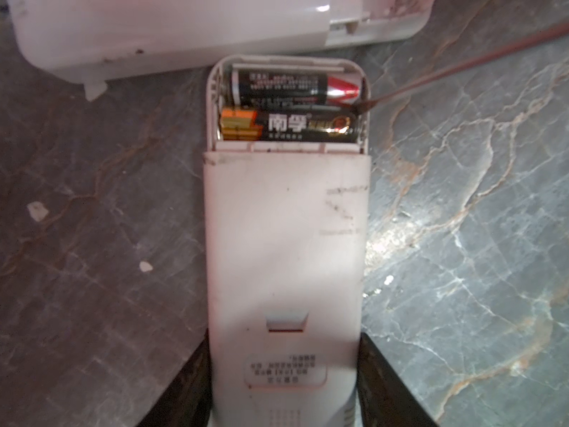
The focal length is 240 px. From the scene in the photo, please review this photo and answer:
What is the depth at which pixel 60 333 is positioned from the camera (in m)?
0.096

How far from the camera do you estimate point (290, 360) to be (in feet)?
0.264

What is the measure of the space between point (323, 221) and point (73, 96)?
3.83 inches

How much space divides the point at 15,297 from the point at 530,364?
213 mm

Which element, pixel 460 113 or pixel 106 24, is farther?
pixel 460 113

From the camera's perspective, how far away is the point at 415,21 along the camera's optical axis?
75 mm

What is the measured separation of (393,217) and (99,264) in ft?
0.379

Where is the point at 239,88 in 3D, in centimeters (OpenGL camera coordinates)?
(-1.4, 3.6, -7.4)

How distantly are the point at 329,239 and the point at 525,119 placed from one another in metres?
0.087

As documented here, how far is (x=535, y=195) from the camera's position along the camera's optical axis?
9.4cm

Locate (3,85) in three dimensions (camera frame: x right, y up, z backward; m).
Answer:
(-0.099, 0.042, -0.084)

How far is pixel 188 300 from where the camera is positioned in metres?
0.096

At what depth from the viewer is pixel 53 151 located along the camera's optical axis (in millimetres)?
87

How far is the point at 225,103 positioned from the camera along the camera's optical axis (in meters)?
0.076

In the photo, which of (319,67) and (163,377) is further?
(163,377)

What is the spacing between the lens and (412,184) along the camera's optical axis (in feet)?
0.302

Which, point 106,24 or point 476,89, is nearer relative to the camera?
point 106,24
